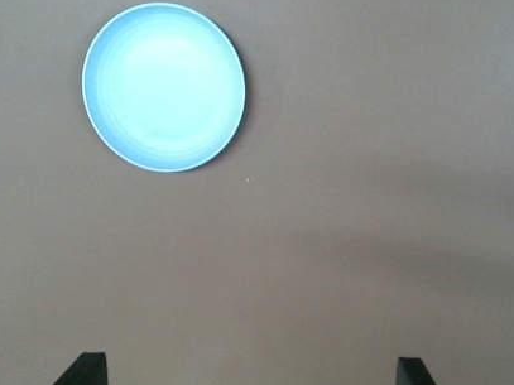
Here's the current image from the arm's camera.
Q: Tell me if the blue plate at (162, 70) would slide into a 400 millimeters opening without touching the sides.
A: Yes.
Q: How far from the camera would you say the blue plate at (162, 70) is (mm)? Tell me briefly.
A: Depth: 599 millimeters.
